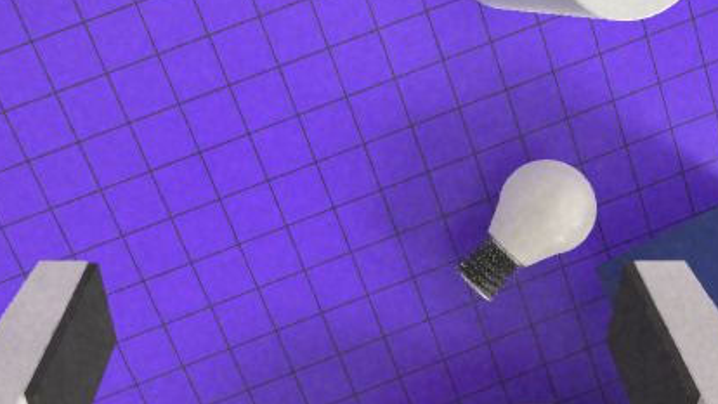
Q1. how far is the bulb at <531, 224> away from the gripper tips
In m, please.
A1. Approximately 0.061 m.

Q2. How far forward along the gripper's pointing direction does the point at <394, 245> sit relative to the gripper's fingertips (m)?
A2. Around 0.056 m forward.

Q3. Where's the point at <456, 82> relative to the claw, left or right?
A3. It's right for the point at <456, 82>.

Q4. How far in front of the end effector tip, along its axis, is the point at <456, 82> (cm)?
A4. 7.1 cm.

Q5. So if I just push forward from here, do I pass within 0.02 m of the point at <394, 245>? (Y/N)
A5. N.

